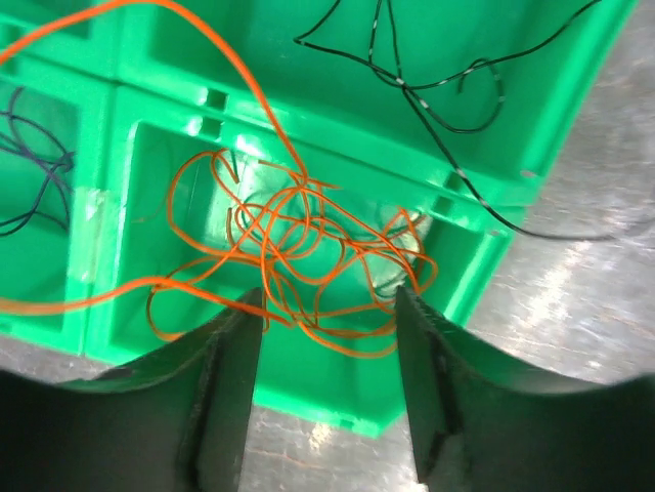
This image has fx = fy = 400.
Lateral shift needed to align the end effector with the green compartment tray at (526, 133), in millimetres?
right by 88 mm
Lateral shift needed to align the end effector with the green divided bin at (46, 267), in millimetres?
left by 150 mm
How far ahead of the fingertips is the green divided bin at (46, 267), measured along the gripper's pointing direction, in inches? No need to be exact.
about 2 in
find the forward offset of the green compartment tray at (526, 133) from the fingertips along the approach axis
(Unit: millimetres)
about 69 mm
